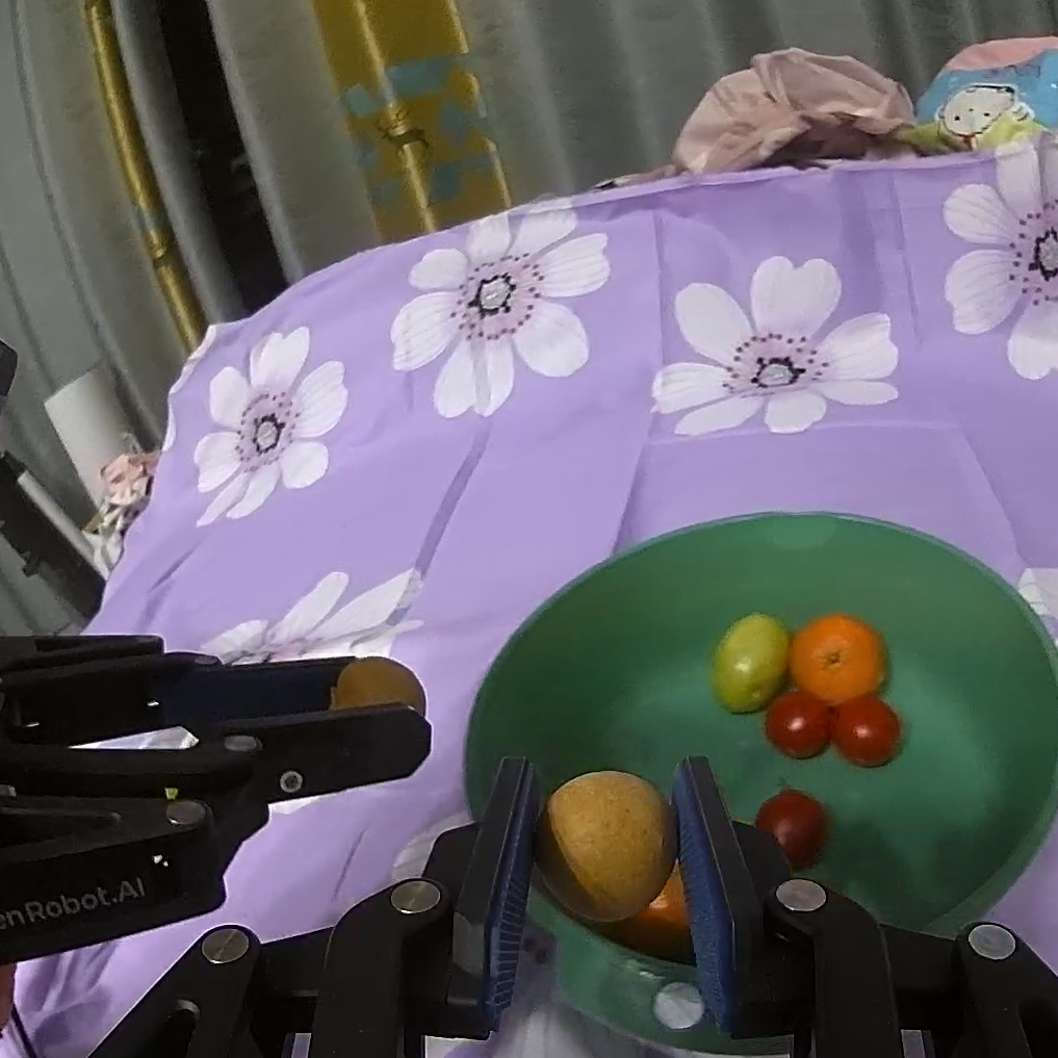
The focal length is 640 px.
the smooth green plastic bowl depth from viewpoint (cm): 28.4
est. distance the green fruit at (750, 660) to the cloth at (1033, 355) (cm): 48.9
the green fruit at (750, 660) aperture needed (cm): 3.4
